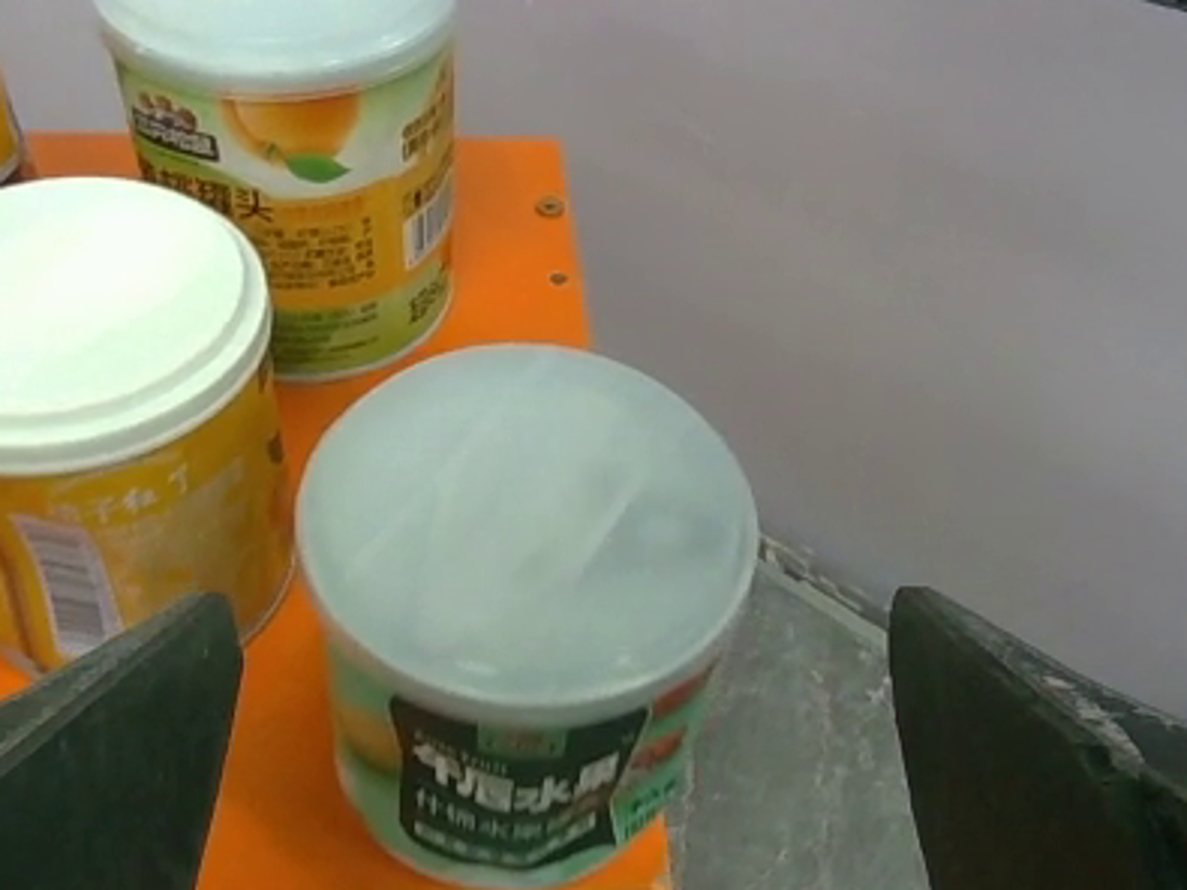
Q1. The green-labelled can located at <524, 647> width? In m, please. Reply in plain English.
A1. The real-world width of the green-labelled can located at <524, 647> is close to 0.057 metres.

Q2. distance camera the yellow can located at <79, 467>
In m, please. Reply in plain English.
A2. The camera sees the yellow can located at <79, 467> at a depth of 0.176 metres.

